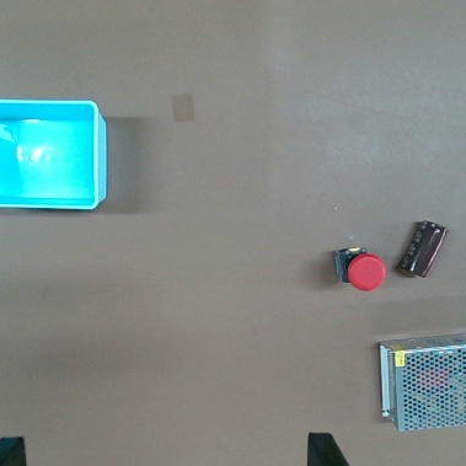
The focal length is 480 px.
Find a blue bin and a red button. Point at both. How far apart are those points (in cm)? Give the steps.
Blue bin: pixel (30, 153), depth ≈ 55.4 cm
Red button: pixel (365, 269), depth ≈ 49.0 cm
Difference across the image ≈ 39.3 cm
Depth difference = 55.4 - 49.0 = 6.4 cm
Distance = sqrt(difference across the image^2 + depth difference^2) = sqrt(39.3^2 + 6.4^2) = 39.8 cm
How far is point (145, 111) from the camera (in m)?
0.545
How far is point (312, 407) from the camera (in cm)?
59.1
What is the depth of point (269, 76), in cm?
53.6
